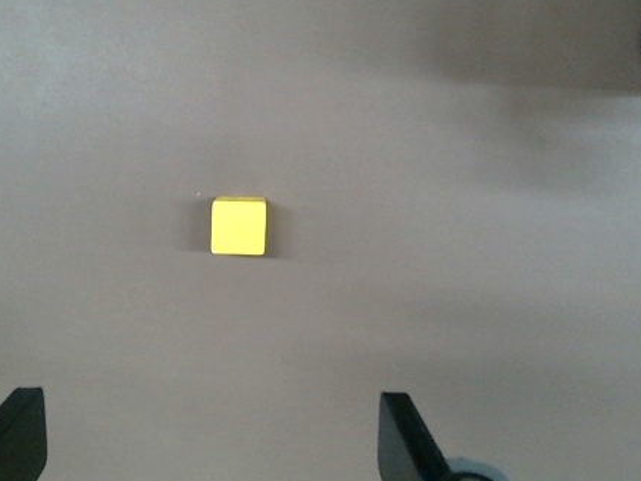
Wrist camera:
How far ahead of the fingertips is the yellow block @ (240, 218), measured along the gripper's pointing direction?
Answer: 0.366 m
